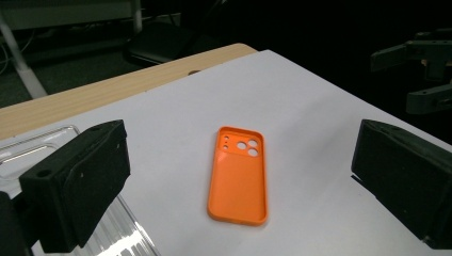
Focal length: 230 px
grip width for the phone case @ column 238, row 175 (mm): 79
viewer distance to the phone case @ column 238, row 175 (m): 0.328
